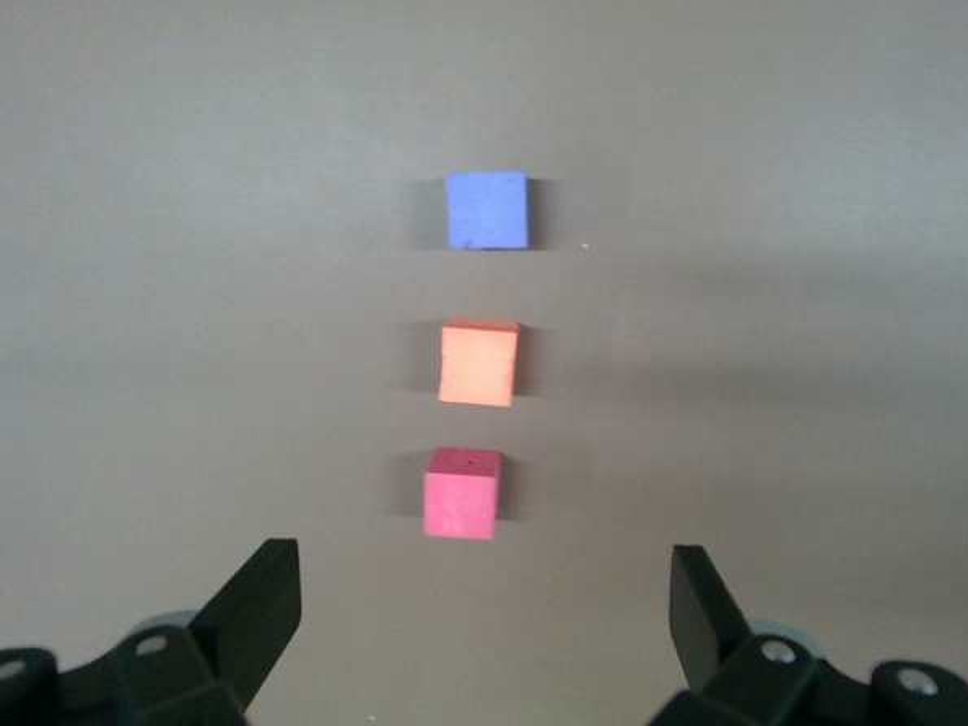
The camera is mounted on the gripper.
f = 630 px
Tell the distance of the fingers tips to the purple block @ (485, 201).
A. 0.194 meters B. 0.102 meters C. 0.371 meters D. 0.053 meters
C.

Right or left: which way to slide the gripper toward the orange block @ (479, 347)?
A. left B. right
A.

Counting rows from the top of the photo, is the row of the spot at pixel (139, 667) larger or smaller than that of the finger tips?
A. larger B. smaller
A.

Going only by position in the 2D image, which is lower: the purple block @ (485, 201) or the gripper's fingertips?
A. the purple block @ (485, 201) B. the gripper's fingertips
B.

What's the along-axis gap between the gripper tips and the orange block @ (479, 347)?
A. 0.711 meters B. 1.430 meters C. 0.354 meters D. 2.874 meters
C.

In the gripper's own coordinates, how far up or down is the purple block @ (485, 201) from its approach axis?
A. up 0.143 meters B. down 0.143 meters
A.

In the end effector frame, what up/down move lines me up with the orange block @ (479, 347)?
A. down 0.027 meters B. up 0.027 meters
B.

